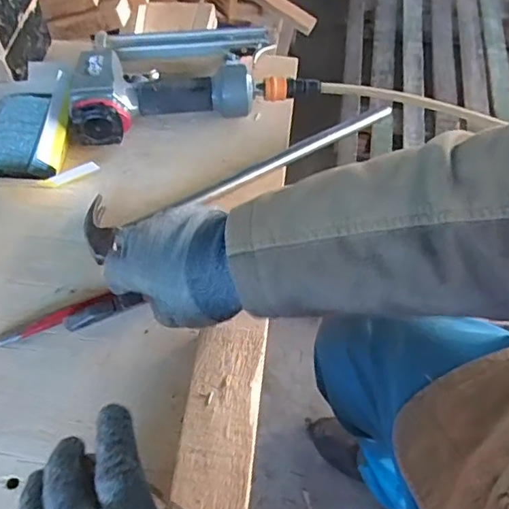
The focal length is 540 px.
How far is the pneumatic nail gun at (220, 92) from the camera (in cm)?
62.7
